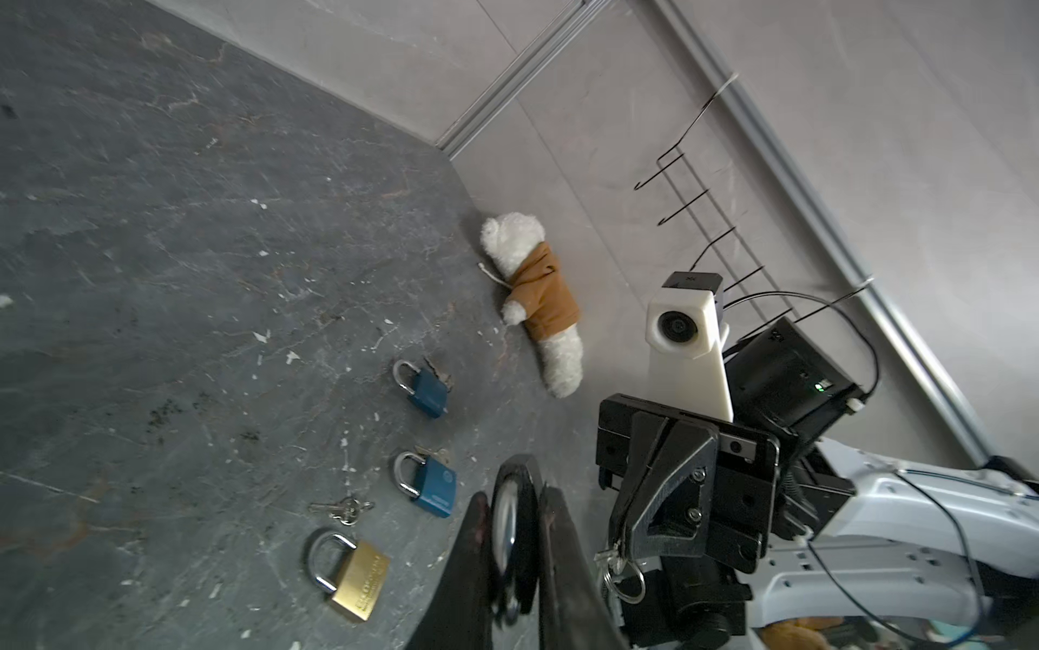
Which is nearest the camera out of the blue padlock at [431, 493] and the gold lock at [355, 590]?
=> gold lock
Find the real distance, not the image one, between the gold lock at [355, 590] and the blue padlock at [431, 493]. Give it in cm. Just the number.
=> 8.3
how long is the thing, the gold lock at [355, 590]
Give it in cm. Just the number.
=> 5.0
